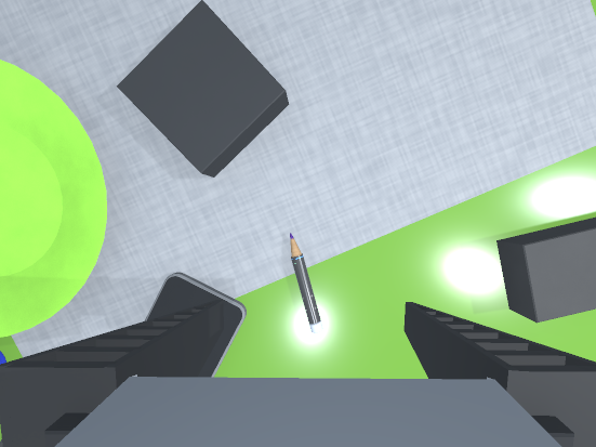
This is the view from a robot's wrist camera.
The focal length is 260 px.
- Wrist image vertical direction from the tool axis for the box near (204, 91): up
- wrist frame vert delta from the gripper's centerline to the plate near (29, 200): up by 6.2 cm
- the box near (585, 263) in-plane fingertip correction: right by 21.6 cm and up by 1.2 cm
- tool-frame move to the spot at pixel (366, 24): right by 4.4 cm, up by 21.1 cm and forward by 10.5 cm
- fingertip line-up move for the spot at pixel (232, 252): left by 7.5 cm and up by 1.5 cm
- tool tip to the box near (585, 263) along axis: 6.8 cm
- tool tip to the pen: 8.9 cm
- axial distance tip to the box near (204, 91): 7.4 cm
